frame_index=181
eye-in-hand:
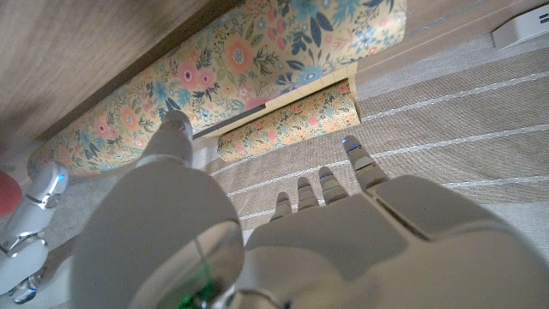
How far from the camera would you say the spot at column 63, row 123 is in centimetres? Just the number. 22.8
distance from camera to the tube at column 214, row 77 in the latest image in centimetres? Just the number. 14.0
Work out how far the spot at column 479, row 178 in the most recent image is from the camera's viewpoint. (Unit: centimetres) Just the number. 48.8
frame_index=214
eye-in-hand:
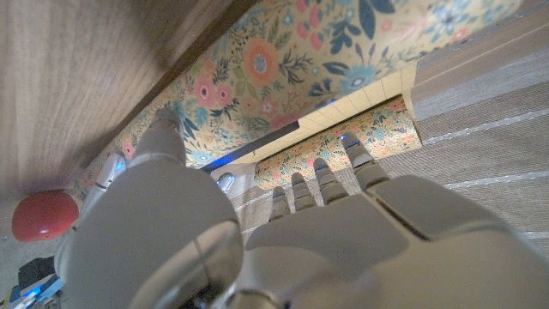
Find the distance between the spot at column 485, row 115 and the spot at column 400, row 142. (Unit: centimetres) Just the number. 22.7
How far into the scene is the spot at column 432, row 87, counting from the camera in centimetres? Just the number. 40.1
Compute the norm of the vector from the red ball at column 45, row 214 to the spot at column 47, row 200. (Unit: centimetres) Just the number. 2.1
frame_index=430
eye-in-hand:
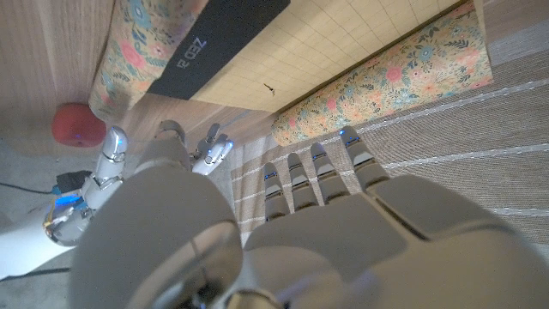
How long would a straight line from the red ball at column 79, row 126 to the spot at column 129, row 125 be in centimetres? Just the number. 15.6
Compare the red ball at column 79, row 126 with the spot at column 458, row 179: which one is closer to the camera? red ball at column 79, row 126
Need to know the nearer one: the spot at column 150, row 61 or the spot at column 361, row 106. spot at column 150, row 61
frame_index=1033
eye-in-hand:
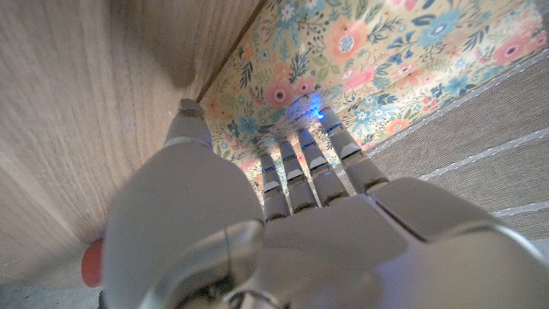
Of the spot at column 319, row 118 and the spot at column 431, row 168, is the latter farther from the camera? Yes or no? Yes.
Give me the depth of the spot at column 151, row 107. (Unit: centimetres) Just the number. 15.6
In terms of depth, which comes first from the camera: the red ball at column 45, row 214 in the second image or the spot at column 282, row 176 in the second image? red ball at column 45, row 214 in the second image
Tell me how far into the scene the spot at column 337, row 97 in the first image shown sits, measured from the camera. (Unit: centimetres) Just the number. 44.2
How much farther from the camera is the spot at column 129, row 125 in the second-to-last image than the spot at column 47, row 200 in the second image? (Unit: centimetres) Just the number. 19.0
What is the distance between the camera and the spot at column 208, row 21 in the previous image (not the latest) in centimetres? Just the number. 16.7
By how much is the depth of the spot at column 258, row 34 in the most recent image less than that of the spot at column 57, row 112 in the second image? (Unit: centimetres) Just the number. 6.0
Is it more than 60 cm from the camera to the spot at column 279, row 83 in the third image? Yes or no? No.
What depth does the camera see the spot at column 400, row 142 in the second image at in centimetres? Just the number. 38.0
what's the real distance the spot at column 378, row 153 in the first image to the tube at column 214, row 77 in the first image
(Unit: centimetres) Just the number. 58.0
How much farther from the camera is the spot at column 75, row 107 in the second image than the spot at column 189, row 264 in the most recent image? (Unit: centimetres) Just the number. 11.9
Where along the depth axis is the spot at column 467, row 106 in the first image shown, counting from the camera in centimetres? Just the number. 48.2
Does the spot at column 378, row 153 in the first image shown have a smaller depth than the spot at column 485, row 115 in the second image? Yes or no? No.
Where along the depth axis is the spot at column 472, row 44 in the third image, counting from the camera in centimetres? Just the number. 25.8
